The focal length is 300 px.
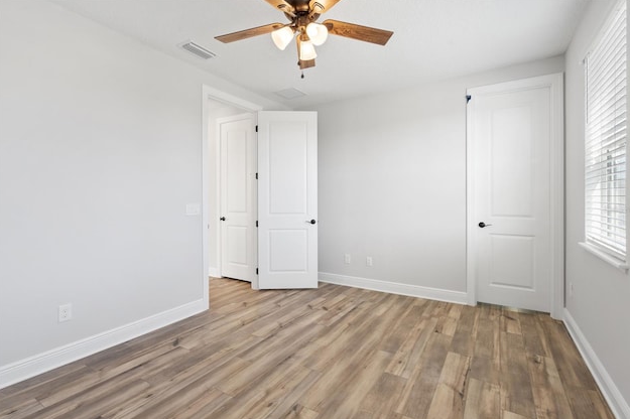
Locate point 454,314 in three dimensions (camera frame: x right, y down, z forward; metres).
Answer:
(1.45, 1.09, 3.14)

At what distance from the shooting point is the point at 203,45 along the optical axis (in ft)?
9.10

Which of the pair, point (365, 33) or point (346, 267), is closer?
point (365, 33)

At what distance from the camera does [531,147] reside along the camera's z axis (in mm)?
3120

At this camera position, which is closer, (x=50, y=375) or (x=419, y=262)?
(x=50, y=375)

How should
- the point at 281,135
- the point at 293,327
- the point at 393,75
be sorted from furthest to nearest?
the point at 281,135, the point at 393,75, the point at 293,327

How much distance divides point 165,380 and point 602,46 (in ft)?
12.0

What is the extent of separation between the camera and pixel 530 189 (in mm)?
3131

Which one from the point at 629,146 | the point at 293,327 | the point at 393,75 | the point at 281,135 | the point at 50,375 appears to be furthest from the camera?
the point at 281,135

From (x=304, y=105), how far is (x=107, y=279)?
3354mm

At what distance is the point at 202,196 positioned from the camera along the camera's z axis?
330 centimetres

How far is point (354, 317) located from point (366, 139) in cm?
231

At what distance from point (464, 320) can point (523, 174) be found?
5.37 feet

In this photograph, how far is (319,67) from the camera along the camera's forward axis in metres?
3.24

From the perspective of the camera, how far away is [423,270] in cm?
371

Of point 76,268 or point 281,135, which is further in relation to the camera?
point 281,135

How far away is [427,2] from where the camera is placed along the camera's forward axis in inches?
85.2

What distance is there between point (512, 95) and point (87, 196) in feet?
13.5

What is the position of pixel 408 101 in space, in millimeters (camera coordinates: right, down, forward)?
(1168, -1348, 3772)

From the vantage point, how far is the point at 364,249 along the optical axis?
416 cm

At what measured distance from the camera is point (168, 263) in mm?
2993

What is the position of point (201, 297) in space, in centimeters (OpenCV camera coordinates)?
(-123, 95, 329)

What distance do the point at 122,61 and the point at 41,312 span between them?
6.73 feet
